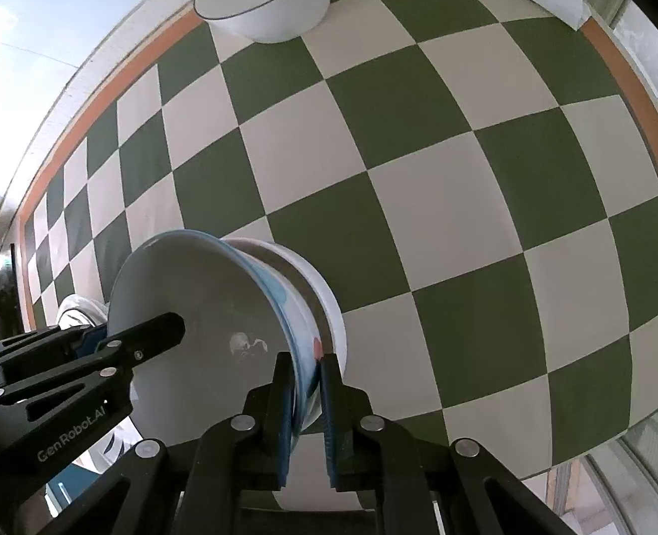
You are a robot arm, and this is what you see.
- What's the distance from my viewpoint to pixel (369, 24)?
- 0.186 m.
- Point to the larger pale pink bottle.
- I can't find the larger pale pink bottle in this picture.
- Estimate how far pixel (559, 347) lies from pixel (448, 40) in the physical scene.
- 0.221 m.
